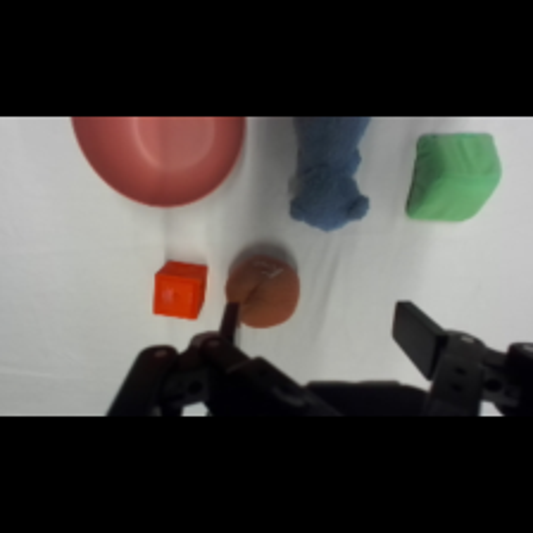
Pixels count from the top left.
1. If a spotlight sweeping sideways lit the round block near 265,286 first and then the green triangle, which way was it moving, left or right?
Right
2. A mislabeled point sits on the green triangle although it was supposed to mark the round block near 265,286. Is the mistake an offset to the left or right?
Right
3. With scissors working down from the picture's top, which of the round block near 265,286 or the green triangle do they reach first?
The green triangle
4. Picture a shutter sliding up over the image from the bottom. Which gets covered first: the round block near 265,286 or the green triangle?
The round block
